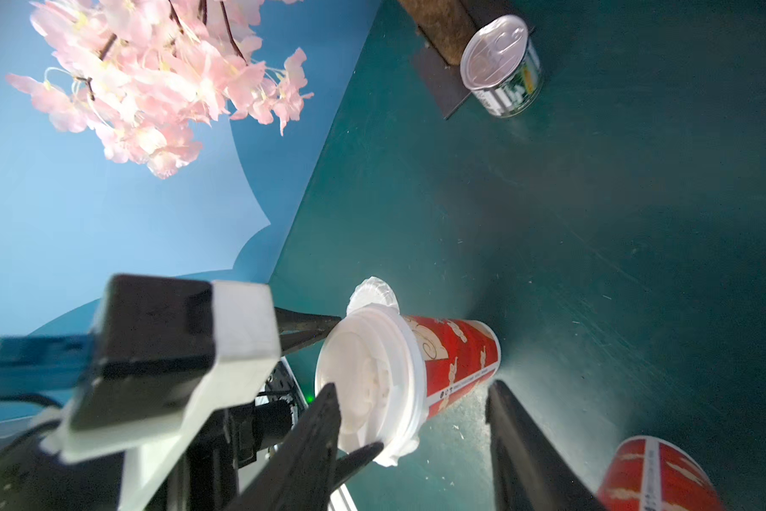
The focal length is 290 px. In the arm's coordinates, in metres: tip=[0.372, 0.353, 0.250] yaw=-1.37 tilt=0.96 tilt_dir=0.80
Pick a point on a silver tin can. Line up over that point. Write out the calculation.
Silver tin can: at (502, 66)
Where the gripper would land: (563, 355)
Error right in the image: about -0.008 m
Error up in the image: about 0.266 m
Image right, in the arm's axes = (cos(yaw), sin(yaw)) = (cos(-1.37), sin(-1.37)) = (0.199, -0.980)
Image up, in the arm's axes = (-sin(yaw), cos(yaw)) = (0.980, 0.199)
Move = error right * image right + error up * image up = -0.008 * (0.199, -0.980) + 0.266 * (0.980, 0.199) = (0.259, 0.061) m
Goal = tip + move = (0.372, 0.353) + (0.259, 0.061) = (0.631, 0.414) m
Distance to move = sqrt(0.259^2 + 0.061^2) = 0.266 m
Lined up already (within 0.02 m)? 0.266 >= 0.02, so no
